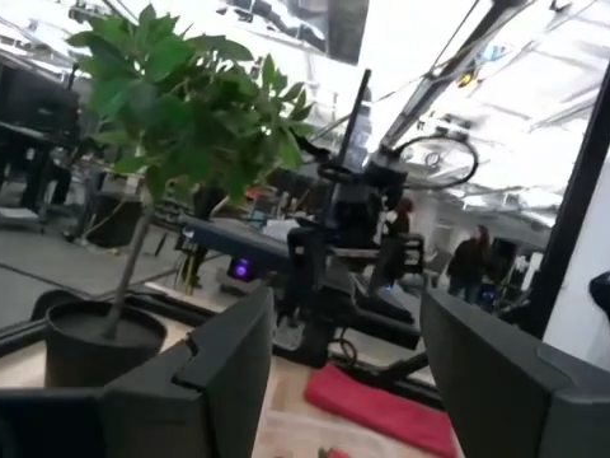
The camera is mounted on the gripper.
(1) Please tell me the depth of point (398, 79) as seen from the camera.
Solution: 4.06 metres.
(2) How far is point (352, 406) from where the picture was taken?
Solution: 0.52 metres.
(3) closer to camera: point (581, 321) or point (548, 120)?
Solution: Point (581, 321).
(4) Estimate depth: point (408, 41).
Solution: 3.75 metres.
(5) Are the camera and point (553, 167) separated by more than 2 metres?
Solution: Yes.
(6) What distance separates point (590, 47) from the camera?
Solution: 3.21 metres.
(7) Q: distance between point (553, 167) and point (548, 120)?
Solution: 0.47 metres.
